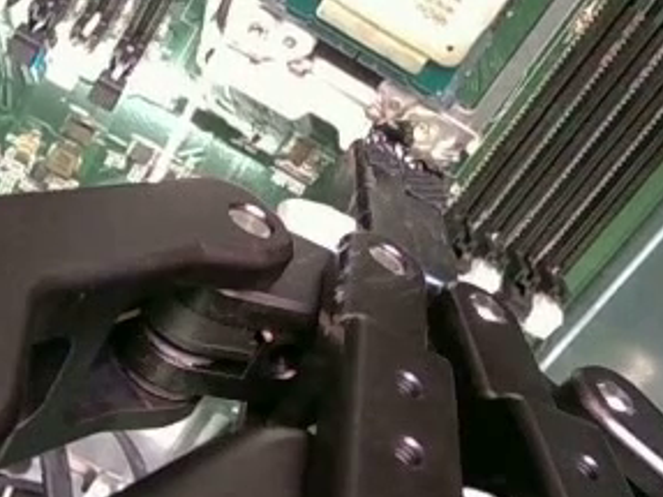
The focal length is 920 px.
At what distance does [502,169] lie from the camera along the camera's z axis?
235 millimetres

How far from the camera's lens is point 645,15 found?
0.218 metres

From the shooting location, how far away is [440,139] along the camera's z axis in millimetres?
230

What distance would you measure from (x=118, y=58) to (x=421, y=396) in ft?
0.492

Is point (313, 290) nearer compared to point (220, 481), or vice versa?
point (220, 481)

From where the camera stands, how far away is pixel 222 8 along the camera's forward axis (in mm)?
208

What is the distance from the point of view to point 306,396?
0.345 ft

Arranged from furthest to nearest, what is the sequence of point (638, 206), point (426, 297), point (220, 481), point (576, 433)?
1. point (638, 206)
2. point (426, 297)
3. point (576, 433)
4. point (220, 481)

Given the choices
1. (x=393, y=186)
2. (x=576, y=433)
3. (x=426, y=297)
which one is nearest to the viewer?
(x=576, y=433)

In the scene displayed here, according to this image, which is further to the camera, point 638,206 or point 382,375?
point 638,206

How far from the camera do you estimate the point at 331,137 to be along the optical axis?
0.763 feet

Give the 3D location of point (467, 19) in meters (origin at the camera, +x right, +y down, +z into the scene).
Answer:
(0.031, -0.053, 0.210)

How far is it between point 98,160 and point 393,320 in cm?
14.5

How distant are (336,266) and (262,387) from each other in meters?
0.019

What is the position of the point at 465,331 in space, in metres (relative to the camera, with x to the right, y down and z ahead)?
(0.018, 0.011, 0.122)

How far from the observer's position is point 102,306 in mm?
95

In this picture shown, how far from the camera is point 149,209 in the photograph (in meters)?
0.105

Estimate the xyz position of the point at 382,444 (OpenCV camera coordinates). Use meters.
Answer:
(0.005, 0.018, 0.083)

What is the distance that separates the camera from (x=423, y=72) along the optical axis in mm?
219

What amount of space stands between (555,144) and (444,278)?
105 millimetres

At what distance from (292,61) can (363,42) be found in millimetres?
18

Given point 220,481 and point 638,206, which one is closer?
point 220,481

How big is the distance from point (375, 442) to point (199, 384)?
3.5 cm
